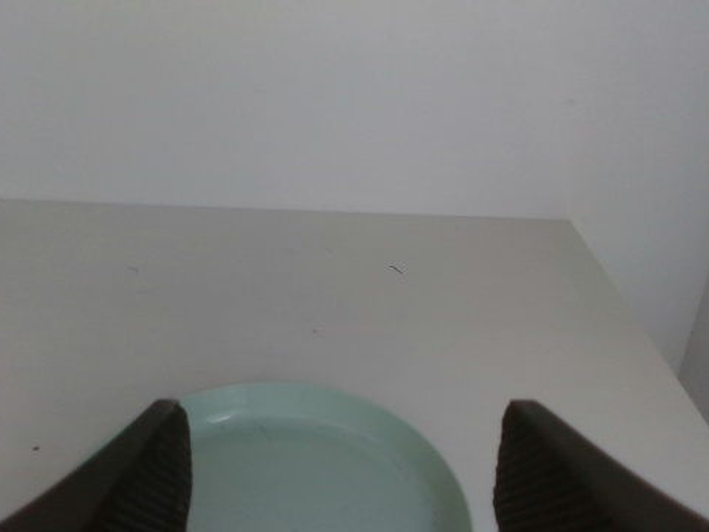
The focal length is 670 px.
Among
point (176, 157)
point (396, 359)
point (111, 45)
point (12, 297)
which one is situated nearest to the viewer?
point (396, 359)

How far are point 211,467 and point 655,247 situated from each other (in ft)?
1.724

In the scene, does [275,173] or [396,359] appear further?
[275,173]

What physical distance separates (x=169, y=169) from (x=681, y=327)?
0.555 metres

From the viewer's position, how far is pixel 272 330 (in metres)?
0.462

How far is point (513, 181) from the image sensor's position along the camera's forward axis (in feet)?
2.142

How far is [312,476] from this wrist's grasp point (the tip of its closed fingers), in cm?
22.6

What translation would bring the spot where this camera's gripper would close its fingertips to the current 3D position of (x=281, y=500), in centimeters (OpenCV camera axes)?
(-3.3, 7.9, 19.8)

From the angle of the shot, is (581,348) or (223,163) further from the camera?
(223,163)

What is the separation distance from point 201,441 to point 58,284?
23.2cm

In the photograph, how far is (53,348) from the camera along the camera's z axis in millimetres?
427

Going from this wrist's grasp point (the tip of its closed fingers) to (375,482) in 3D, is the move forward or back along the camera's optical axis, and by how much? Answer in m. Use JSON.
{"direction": "forward", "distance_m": 0.212}

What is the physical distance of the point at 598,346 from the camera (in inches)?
18.24

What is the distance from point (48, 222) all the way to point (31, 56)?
15.2 cm

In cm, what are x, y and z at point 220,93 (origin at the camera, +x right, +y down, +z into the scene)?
(-12.3, -15.9, 61.0)

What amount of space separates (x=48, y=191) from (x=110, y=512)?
0.653 meters

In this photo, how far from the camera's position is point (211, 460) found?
1.107 ft

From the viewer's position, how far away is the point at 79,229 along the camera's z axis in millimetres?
602

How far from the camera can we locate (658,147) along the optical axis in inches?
25.19

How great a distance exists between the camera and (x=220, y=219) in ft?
2.104

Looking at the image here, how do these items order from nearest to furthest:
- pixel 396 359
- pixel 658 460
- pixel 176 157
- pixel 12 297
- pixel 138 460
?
1. pixel 138 460
2. pixel 658 460
3. pixel 396 359
4. pixel 12 297
5. pixel 176 157

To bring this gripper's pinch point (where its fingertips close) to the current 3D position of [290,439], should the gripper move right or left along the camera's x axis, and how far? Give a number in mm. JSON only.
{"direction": "left", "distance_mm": 33}

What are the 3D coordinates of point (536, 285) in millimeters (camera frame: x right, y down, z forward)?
(143, 16, 540)

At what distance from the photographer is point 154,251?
1.865 ft

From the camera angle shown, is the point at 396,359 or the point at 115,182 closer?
the point at 396,359

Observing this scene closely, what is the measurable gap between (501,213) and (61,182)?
439 mm

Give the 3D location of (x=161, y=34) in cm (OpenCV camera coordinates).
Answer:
(-17.1, -20.6, 58.6)
